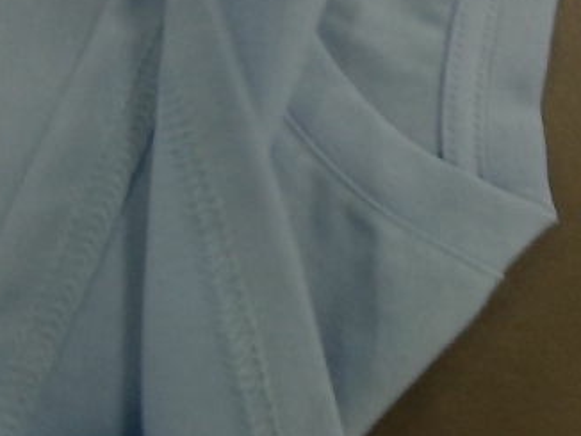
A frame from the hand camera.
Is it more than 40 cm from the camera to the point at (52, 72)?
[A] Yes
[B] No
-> B
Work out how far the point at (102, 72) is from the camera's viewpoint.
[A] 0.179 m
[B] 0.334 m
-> A
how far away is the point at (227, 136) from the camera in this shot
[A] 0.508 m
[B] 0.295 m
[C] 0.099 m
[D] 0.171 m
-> D
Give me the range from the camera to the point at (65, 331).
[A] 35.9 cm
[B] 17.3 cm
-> B
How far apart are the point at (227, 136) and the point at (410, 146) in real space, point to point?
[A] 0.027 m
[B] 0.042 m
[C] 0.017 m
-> B
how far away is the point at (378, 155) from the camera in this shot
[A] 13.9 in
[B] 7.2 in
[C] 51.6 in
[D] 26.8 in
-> B
